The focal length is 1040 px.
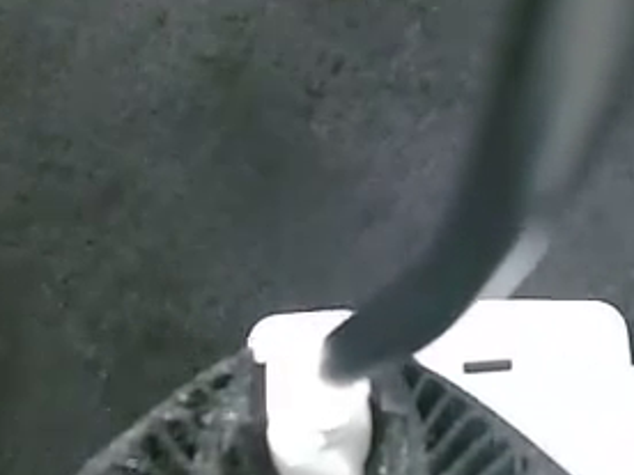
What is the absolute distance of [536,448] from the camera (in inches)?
4.20

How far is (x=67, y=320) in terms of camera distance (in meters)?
0.158

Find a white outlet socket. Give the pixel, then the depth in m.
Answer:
(554, 384), 0.132 m

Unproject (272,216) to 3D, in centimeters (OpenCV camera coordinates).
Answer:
(-0.7, -0.3, 15.8)

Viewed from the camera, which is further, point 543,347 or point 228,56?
point 228,56

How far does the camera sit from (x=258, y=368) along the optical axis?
12.8 centimetres

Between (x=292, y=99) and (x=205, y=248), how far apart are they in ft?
0.088

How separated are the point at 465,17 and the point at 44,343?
0.265ft

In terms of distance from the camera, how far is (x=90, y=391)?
155 mm

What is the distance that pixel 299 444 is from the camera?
0.123 metres

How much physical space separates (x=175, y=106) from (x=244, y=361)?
50mm

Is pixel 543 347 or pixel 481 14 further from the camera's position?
pixel 481 14

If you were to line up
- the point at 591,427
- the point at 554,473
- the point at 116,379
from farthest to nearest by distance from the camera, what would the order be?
the point at 116,379 > the point at 591,427 > the point at 554,473

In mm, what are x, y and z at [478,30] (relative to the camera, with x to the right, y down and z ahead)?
(25, -32, 162)

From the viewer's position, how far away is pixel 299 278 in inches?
6.14

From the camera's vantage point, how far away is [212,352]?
0.507 feet

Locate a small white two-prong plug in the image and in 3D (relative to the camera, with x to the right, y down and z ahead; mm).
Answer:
[318,453], at (0, 26, 124)

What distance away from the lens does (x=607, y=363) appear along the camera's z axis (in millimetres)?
132
